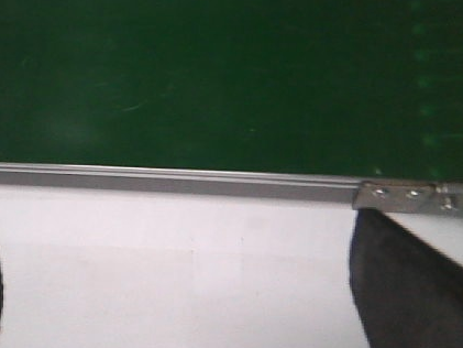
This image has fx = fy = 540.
With 40 centimeters more along my pointing direction, would I still be short of the green conveyor belt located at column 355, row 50? Write 1 for yes and 0 for no.
0
Estimate the left/right move needed to align the gripper with the green conveyor belt. Round it.
right 9 centimeters
